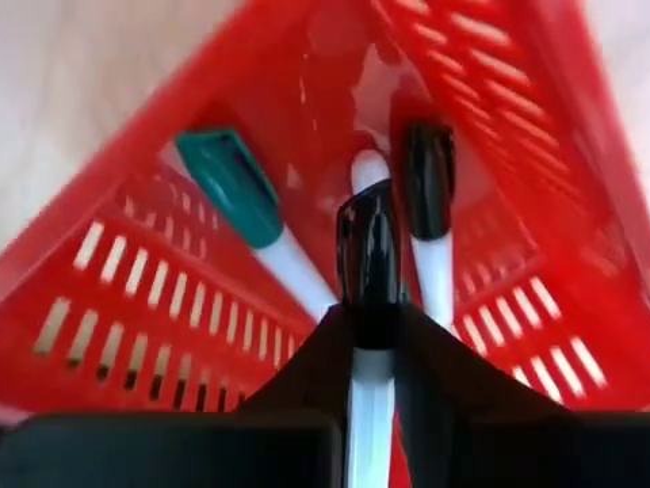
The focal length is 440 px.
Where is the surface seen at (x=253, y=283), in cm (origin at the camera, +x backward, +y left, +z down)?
(-14.2, 2.3, 1.3)

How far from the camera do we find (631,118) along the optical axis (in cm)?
12.7

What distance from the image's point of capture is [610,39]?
0.110 metres

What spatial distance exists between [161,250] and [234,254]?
2.1 cm

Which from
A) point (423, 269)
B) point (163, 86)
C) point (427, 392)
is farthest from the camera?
point (423, 269)

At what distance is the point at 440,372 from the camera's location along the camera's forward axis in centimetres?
6.9

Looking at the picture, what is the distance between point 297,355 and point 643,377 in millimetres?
99

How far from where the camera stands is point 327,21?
0.095m

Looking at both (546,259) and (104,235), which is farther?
(546,259)

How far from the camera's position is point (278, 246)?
0.119 metres

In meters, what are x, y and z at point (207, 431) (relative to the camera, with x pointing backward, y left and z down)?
(-0.035, 0.009, 0.015)

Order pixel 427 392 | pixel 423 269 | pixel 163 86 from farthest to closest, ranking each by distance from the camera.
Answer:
pixel 423 269
pixel 163 86
pixel 427 392

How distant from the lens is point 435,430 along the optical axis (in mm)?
68

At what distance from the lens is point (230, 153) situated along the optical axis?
0.348 ft

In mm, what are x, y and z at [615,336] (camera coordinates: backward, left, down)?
(-118, -79, 25)

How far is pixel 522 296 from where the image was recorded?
137 millimetres

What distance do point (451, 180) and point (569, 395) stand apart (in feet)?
0.233

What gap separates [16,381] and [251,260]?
0.065m

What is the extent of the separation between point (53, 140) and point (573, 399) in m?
0.154

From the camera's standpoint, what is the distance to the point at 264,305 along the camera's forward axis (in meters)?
0.148

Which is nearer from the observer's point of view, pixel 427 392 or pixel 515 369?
pixel 427 392

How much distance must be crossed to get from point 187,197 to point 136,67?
34mm

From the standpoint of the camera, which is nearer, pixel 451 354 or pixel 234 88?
pixel 451 354
